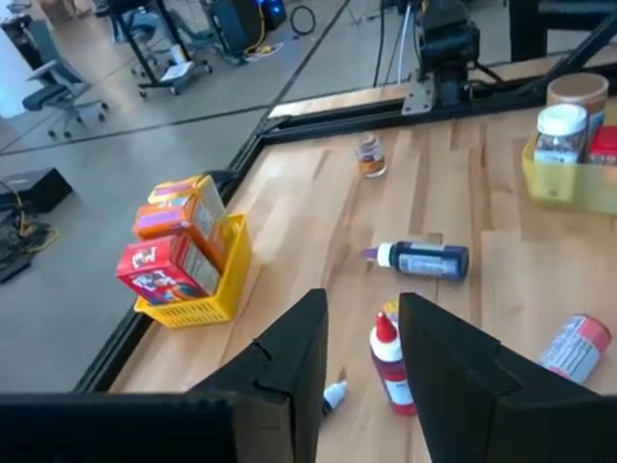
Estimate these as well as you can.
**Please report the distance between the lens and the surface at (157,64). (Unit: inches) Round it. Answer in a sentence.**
The camera is 179 inches from the surface at (157,64).

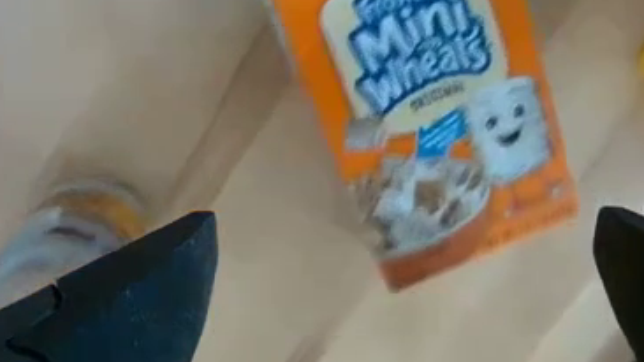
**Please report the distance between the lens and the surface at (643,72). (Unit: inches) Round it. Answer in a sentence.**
The camera is 9 inches from the surface at (643,72).

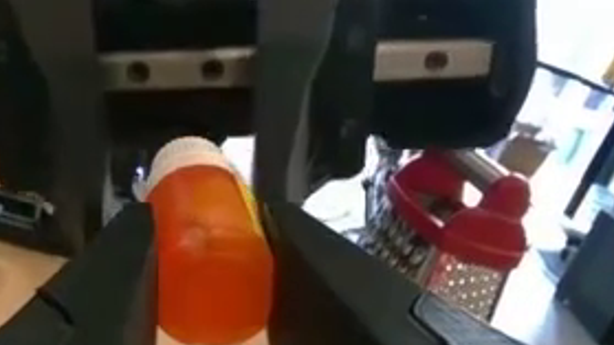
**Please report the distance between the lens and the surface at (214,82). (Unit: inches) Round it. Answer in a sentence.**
The camera is 8 inches from the surface at (214,82).

